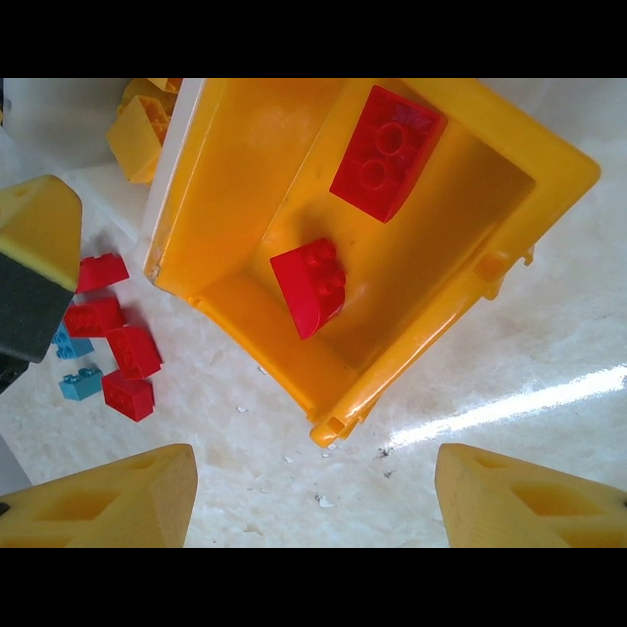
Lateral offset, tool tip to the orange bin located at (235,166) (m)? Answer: left by 0.03 m
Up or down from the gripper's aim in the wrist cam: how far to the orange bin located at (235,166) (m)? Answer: up by 0.06 m
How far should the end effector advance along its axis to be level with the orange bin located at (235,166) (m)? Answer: 0.11 m
